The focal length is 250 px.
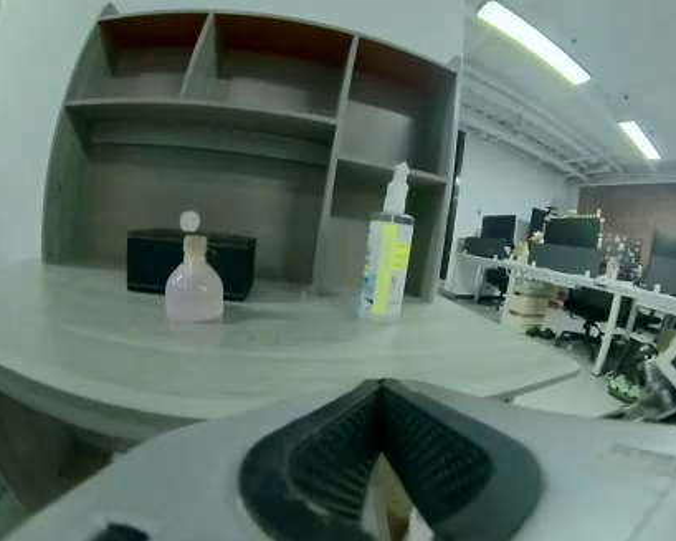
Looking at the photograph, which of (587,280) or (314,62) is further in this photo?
(587,280)

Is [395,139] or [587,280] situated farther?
[587,280]

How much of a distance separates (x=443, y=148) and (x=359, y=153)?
0.664ft

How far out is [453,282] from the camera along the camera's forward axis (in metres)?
3.404

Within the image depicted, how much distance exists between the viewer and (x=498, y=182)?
334.0 cm

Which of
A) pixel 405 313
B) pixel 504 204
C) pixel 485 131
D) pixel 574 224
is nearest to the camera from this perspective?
pixel 405 313

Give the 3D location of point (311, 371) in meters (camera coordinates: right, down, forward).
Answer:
(-0.027, 0.099, 0.237)

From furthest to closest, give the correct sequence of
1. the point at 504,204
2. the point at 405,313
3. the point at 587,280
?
the point at 504,204, the point at 587,280, the point at 405,313

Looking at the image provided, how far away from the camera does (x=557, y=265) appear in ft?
5.786

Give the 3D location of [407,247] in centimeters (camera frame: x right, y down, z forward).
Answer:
(10.1, -3.4, 35.3)

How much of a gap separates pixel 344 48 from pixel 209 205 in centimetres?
46.8

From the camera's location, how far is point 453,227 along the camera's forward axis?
3368 millimetres

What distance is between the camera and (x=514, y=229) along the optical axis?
245.3 centimetres

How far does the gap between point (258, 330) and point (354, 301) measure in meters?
0.224

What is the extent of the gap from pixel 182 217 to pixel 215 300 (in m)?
0.329

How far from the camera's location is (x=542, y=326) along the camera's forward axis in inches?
92.47

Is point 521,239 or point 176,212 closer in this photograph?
point 176,212

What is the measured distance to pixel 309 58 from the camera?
493 mm

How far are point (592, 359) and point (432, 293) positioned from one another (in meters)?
2.567

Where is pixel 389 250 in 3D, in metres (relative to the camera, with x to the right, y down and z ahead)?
(0.073, -0.028, 0.347)

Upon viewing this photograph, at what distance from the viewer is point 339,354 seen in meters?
0.275

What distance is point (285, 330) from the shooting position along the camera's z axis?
329 millimetres

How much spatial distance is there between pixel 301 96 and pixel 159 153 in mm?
356
